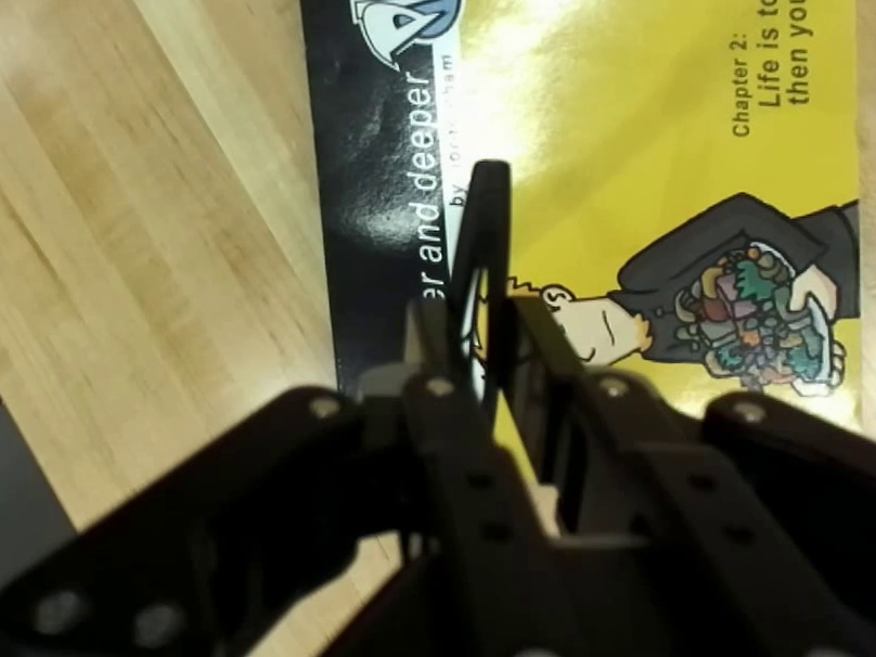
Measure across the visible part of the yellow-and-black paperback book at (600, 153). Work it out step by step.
Actual size ~ 19.1 cm
Endpoints: (316, 158), (856, 149)
Size in the image = sqrt((856 - 316)**2 + (158 - 149)**2) = 540 px
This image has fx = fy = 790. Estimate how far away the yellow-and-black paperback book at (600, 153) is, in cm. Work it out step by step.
Distance from the camera = focal length * actual size / size in the image = 790 * 19.1 / 540 = 27.9 cm
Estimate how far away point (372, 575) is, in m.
0.361
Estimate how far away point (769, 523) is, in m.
0.089
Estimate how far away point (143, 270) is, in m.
0.375
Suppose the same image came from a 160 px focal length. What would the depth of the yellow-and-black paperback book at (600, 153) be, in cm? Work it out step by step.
Distance from the camera = focal length * actual size / size in the image = 160 * 19.1 / 540 = 5.7 cm
